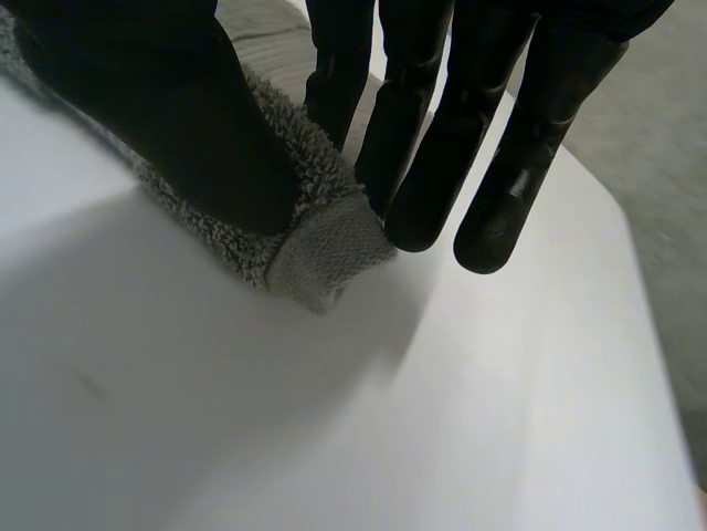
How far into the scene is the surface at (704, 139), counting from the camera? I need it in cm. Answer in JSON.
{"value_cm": 54.8}
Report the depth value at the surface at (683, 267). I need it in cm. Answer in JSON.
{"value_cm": 62.3}
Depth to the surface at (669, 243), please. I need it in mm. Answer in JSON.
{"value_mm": 616}
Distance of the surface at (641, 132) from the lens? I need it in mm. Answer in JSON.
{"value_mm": 572}
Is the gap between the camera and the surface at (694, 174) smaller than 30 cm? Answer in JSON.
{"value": false}
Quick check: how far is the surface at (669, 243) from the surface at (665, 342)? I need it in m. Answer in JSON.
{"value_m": 0.171}
